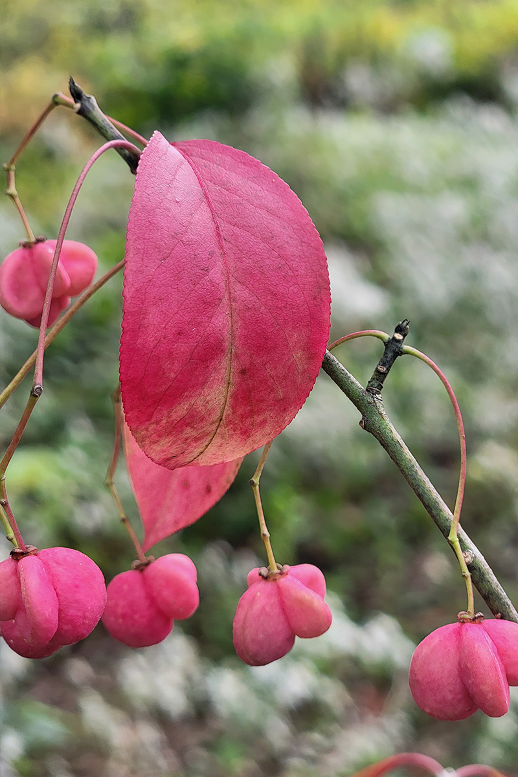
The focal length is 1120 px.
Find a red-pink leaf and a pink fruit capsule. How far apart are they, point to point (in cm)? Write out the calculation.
Red-pink leaf: at (218, 304), depth ~ 13.2 cm
Pink fruit capsule: at (280, 613), depth ~ 15.1 cm
Difference in the image plane ~ 4.1 cm
Depth difference = 15.1 - 13.2 = 1.9 cm
Straight-line distance = sqrt(difference in the image plane**2 + depth difference**2) = sqrt(4.1**2 + 1.9**2) = 4.5 cm
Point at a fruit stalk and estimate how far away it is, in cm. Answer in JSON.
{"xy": [112, 473], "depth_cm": 17.8}
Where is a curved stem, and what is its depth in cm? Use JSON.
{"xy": [460, 476], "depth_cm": 14.2}
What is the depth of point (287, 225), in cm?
13.7
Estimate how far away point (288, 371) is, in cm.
13.6
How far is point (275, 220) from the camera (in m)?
0.137
